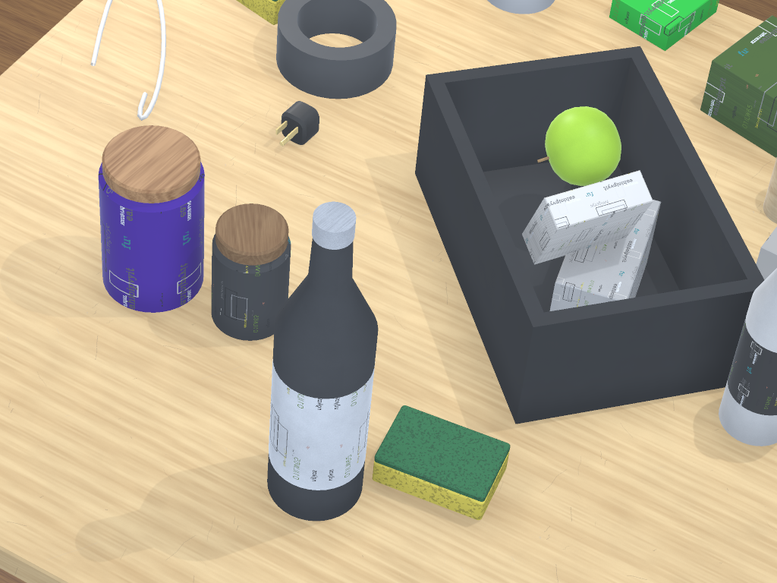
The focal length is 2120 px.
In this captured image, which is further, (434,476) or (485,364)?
(485,364)

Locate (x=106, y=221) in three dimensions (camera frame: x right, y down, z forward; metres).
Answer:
(-0.230, -0.057, 1.730)

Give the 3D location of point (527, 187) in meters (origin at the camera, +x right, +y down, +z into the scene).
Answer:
(0.127, -0.094, 1.924)

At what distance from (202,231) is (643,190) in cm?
36.6

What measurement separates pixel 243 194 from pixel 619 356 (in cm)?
39.3

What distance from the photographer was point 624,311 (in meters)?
1.67

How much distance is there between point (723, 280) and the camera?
5.746 feet

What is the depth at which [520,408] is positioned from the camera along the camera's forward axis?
1724 mm

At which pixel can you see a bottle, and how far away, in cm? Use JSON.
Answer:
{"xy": [322, 379], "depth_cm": 153.2}

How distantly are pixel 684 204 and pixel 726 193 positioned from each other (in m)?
0.14

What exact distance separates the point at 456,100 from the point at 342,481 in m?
0.40

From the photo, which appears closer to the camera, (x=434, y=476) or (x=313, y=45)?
(x=434, y=476)

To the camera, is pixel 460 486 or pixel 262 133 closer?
pixel 460 486

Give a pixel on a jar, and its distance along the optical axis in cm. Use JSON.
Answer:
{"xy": [152, 219], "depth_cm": 170.3}

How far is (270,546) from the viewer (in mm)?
1639

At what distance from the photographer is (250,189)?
1.90 meters

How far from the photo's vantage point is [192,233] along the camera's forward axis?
5.709 ft

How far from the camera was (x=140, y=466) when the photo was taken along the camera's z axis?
1682 millimetres

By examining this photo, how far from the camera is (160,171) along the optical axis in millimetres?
1701
